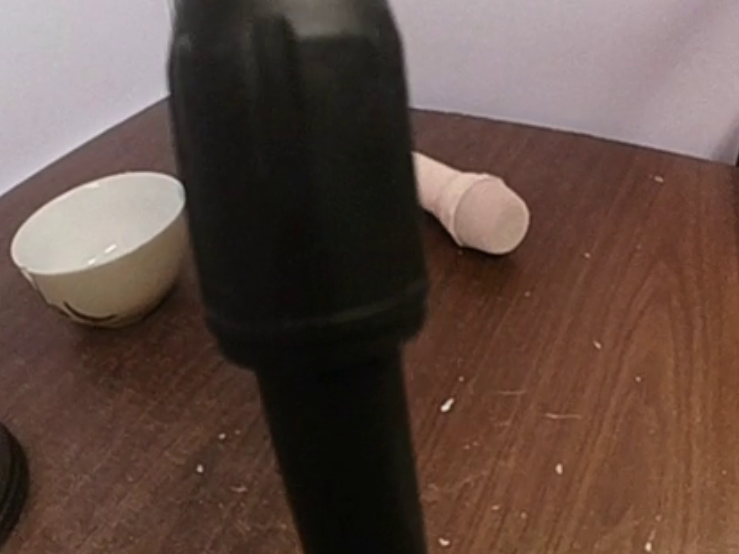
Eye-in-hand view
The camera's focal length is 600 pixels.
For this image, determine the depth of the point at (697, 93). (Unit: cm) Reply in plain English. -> 52.1 cm from the camera.
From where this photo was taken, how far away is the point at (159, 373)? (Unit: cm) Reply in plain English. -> It's 32.4 cm away.
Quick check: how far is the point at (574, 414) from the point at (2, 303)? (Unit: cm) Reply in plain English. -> It's about 39.7 cm.
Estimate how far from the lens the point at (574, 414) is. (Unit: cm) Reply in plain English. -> Close to 27.6 cm.
